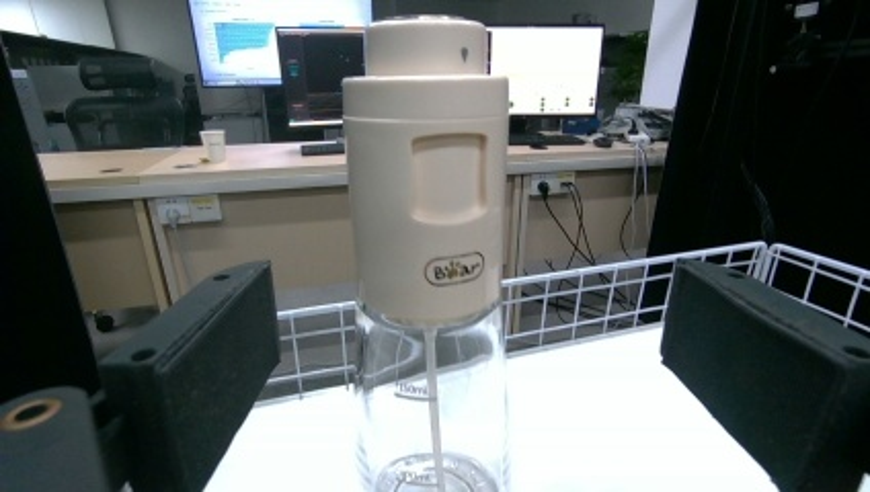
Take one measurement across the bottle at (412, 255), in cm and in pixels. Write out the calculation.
Real size ≈ 4.0 cm
Edge pixels: (358, 257), (501, 252)
Size in the image = √((501 - 358)² + (257 - 252)²) = 143 px
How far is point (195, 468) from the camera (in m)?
0.067
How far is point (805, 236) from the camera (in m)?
1.147
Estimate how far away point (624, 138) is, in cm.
169.3
